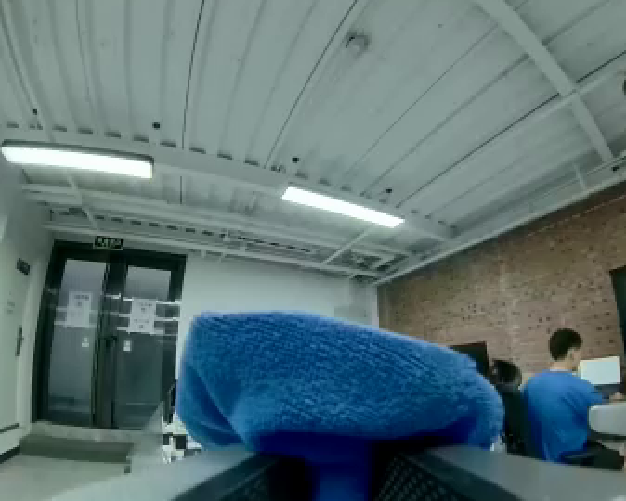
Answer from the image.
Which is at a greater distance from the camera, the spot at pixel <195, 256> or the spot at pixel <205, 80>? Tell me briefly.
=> The spot at pixel <195, 256>.
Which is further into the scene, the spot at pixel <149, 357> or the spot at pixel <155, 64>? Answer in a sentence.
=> It's the spot at pixel <149, 357>.
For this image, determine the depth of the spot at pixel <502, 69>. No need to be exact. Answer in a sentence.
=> I'd estimate 1.5 meters.
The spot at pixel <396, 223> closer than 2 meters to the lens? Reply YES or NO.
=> NO
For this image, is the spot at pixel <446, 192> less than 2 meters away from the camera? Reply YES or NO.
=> NO
